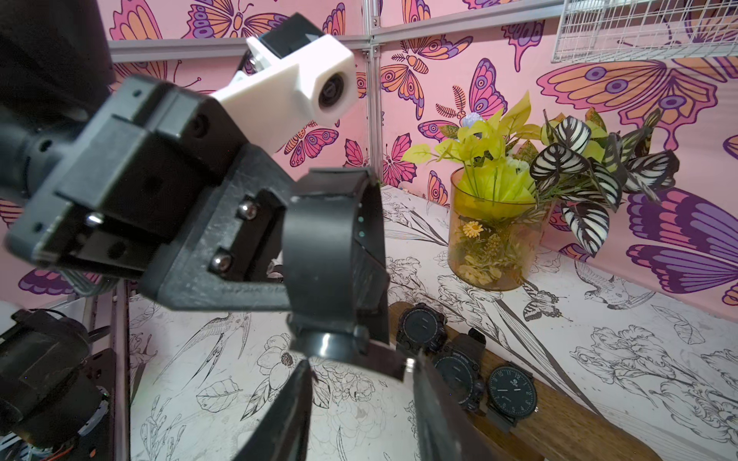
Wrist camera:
Input: In photo terms, if a rope tied to the wooden stand at <565, 433> is pulled leftwards, does the wooden stand at <565, 433> move away from the centre or toward the centre?
Output: toward the centre
Input: Relative to the black watch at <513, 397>, is steering to the right a move toward or away from it?
Output: toward
Input: If the left and right halves of the photo were swapped, would the black watch end up in the right half?
Output: no
